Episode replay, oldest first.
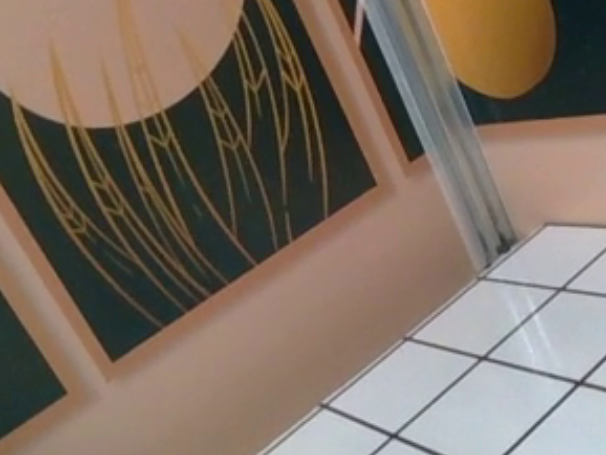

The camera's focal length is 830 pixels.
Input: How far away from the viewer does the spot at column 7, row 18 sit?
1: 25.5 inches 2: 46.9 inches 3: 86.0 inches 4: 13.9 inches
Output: 1
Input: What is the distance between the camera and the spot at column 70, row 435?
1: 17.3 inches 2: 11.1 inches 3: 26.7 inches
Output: 3
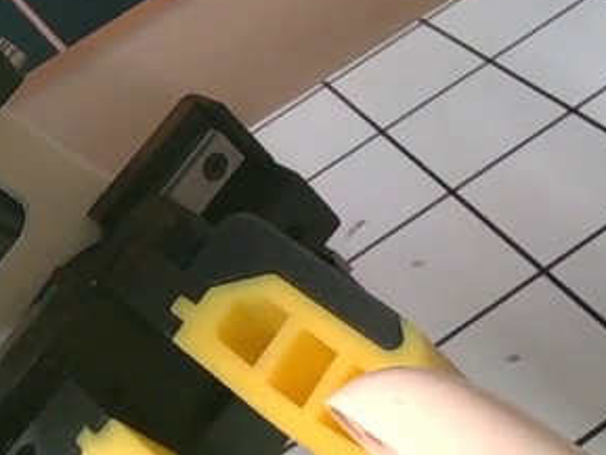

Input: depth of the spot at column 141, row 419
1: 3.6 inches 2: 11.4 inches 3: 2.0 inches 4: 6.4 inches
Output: 4
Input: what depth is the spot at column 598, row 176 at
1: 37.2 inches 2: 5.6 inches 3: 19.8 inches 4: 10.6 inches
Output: 3
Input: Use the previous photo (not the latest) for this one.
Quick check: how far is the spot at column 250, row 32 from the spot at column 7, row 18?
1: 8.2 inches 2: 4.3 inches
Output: 1
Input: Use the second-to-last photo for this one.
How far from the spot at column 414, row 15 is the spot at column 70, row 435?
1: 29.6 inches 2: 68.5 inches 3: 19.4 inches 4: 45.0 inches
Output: 3
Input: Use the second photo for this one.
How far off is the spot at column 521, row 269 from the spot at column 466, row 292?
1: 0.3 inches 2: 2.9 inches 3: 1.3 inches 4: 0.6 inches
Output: 3
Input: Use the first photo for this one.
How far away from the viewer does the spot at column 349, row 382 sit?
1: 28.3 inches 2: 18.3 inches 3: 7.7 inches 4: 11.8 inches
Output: 1
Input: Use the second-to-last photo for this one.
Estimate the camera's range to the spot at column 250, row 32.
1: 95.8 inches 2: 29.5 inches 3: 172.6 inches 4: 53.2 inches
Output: 2
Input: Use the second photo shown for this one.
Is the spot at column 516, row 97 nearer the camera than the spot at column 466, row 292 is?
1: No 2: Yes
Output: 1
